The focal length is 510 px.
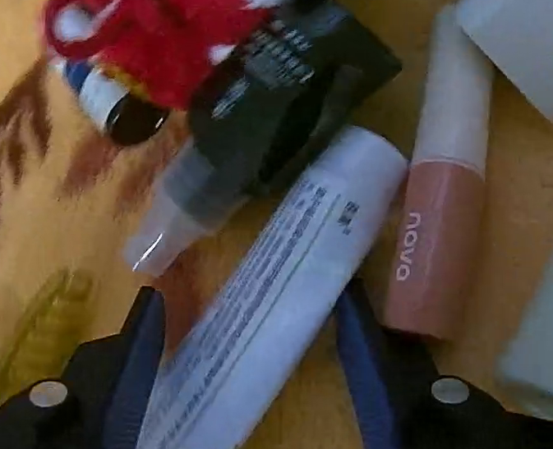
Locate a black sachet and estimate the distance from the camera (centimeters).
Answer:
[294, 90], 10.6 centimeters

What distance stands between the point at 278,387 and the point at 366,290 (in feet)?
0.09

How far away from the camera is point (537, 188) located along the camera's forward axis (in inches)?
4.40

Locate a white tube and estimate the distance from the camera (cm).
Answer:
(261, 312), 10.1 cm

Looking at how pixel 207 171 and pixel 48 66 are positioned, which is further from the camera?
pixel 48 66

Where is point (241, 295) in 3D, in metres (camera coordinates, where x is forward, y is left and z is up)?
(0.105, 0.007, -0.015)

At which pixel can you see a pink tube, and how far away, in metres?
(442, 213), 0.100 metres

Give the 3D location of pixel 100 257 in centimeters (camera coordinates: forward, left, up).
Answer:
(15.3, 5.5, -1.1)

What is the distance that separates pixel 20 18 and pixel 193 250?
13.8 centimetres

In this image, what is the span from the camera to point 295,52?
4.18 inches

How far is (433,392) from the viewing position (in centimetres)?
7.8

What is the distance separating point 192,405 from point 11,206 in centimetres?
12.1

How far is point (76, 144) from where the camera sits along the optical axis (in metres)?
0.17

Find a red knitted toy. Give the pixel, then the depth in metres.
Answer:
[179, 0], 0.105 metres

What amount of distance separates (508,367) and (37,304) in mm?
124

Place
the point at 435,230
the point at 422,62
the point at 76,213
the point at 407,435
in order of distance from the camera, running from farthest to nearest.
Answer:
the point at 76,213
the point at 422,62
the point at 435,230
the point at 407,435

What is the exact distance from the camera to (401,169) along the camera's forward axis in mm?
111

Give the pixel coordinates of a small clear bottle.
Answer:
(179,213)

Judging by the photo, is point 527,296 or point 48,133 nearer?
point 527,296

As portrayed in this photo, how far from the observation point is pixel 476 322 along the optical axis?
114 millimetres

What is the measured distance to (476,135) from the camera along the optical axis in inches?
4.11

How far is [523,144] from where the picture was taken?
11.4 cm
